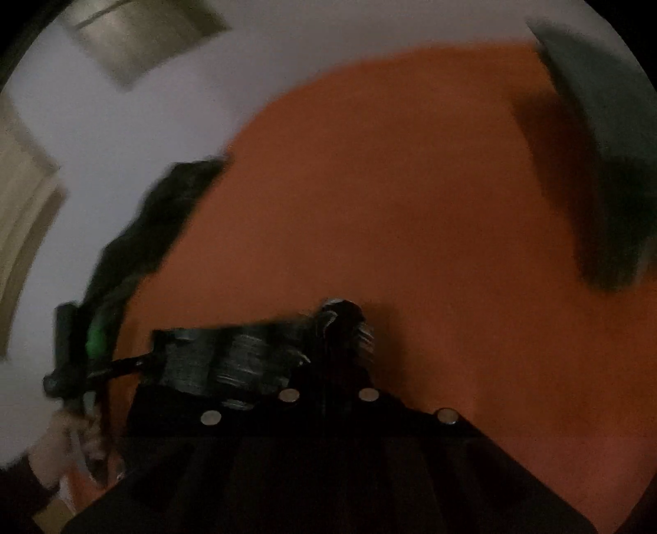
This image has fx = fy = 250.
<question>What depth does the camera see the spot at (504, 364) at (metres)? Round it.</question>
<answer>0.09 metres</answer>
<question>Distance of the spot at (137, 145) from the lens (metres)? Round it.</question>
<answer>0.56 metres</answer>
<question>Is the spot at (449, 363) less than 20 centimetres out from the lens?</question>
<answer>yes</answer>
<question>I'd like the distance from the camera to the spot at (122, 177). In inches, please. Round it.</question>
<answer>21 inches</answer>
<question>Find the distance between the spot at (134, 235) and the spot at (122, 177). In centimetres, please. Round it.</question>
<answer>33 centimetres</answer>
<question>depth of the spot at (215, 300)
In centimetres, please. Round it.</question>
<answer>23 centimetres</answer>
